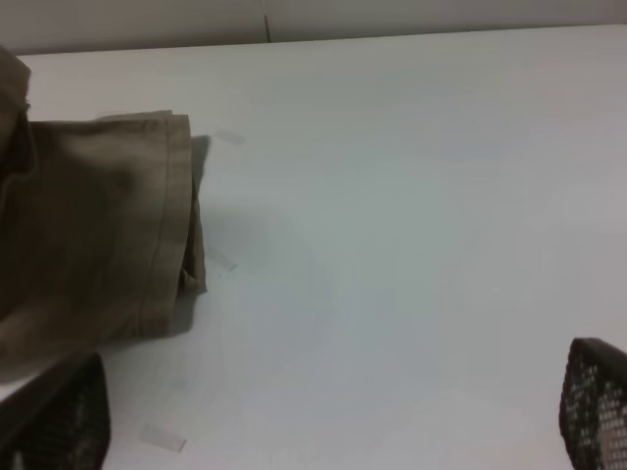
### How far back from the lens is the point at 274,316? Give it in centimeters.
roughly 43.5 centimetres

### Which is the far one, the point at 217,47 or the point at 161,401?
the point at 217,47

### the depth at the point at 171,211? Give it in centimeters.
roughly 45.3 centimetres

